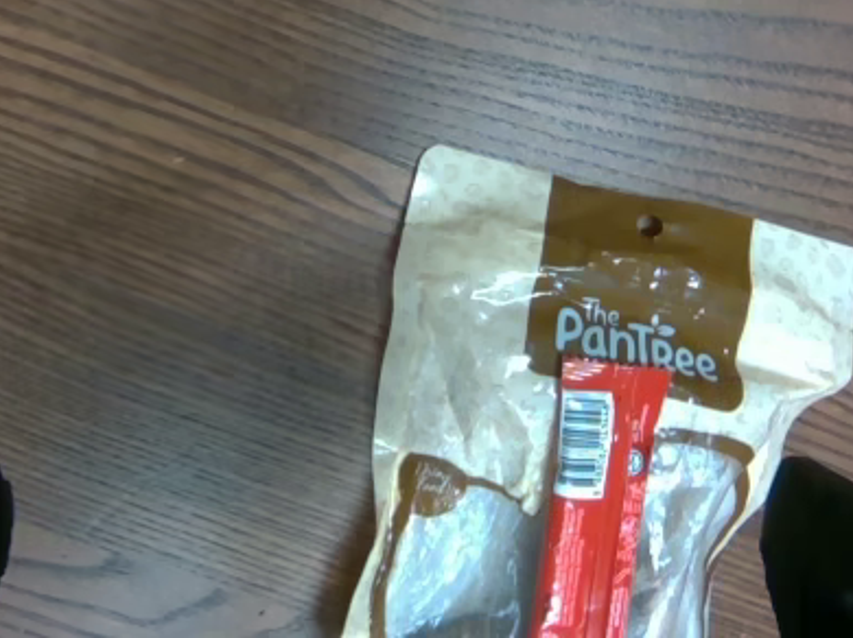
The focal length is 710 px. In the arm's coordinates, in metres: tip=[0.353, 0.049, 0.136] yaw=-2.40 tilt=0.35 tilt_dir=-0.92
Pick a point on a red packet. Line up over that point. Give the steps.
Red packet: at (609, 394)
Going straight down, the gripper lands at: (358, 299)
Gap right in the image ≈ 0.075 m
Gap up in the image ≈ -0.023 m
Image right, in the arm's axes = (cos(yaw), sin(yaw)) = (cos(-2.40), sin(-2.40)) = (-0.737, -0.675)
Image up, in the arm's axes = (-sin(yaw), cos(yaw)) = (0.675, -0.737)
Move = gap right × image right + gap up × image up = 0.075 × (-0.737, -0.675) + (-0.023) × (0.675, -0.737) = (-0.071, -0.034) m
Target = tip + move = (0.353, 0.049) + (-0.071, -0.034) = (0.282, 0.015) m
Distance to move = √((-0.071)² + (-0.034)²) = 0.079 m
Lined up before moving (within 0.02 m)? 0.079 ≥ 0.02, so no
